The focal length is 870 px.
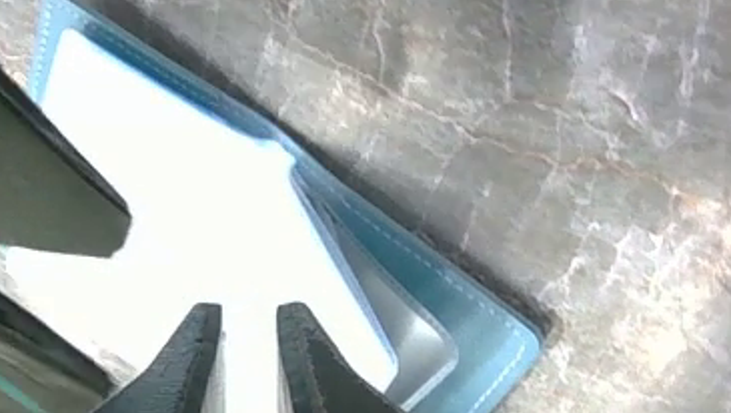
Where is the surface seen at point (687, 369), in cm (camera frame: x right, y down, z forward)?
(7.0, 3.6, 19.8)

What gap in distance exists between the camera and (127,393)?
0.320 feet

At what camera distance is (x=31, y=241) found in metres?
0.169

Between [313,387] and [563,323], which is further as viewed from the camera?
[563,323]

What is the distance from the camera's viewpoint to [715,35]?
0.170 metres

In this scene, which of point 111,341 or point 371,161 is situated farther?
point 111,341

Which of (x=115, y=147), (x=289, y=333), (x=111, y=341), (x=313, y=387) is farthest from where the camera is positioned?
(x=111, y=341)

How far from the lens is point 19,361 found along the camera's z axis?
0.410ft

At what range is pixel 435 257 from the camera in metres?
0.212

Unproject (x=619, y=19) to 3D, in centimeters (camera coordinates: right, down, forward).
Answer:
(4.9, -3.6, 17.6)

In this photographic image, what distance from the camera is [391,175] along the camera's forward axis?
21.4 cm

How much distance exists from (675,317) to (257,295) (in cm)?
10.3

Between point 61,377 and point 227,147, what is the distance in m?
0.101

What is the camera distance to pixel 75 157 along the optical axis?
160 millimetres

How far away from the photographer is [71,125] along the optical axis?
23.9 centimetres

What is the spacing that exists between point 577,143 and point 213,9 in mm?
96

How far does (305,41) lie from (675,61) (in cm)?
8.3

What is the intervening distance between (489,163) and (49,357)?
0.110 m

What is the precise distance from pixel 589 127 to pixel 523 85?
0.053 feet

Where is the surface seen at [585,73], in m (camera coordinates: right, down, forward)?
(0.044, -0.027, 0.183)

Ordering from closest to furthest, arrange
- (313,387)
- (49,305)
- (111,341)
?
(313,387) < (111,341) < (49,305)

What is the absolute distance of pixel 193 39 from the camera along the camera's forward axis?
226mm
